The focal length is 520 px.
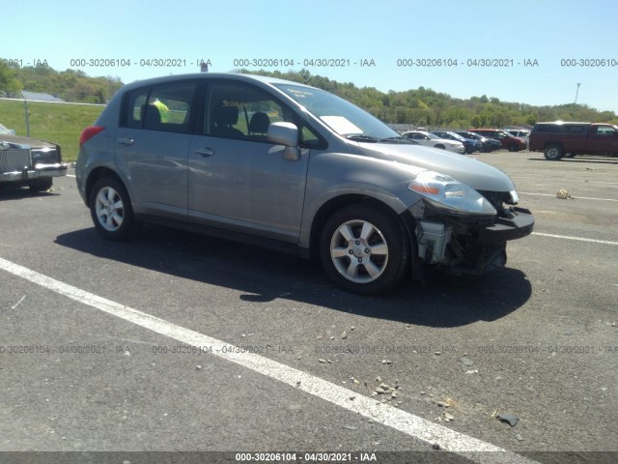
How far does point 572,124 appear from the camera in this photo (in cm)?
2798

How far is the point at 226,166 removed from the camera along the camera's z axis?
4906 millimetres

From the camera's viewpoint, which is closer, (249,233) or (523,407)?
(523,407)

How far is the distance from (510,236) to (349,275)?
1.34m

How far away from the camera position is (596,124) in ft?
89.8

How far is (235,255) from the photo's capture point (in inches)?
220

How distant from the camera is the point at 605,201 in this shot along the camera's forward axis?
33.7ft

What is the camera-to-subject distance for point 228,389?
2.92 metres

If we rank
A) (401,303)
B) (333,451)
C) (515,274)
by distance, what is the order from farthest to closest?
(515,274) > (401,303) > (333,451)

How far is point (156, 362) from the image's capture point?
3209 millimetres

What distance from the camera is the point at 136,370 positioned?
3102 millimetres

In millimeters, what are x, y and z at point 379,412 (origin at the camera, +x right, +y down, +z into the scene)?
(369, 949, 2727)

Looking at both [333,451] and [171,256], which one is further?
[171,256]

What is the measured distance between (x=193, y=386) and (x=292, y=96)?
2886mm

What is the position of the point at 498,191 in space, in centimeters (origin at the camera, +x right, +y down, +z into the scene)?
(163, -34, 445)

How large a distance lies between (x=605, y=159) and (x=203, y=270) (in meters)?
31.5

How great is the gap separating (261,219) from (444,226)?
169cm

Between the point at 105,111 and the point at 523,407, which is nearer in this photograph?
the point at 523,407

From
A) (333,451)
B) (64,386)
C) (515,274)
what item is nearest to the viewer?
(333,451)

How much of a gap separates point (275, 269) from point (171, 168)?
1.49m

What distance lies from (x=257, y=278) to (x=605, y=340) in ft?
9.35

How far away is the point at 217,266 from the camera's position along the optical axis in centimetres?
518

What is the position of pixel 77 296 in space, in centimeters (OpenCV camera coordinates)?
(-191, 53, 427)
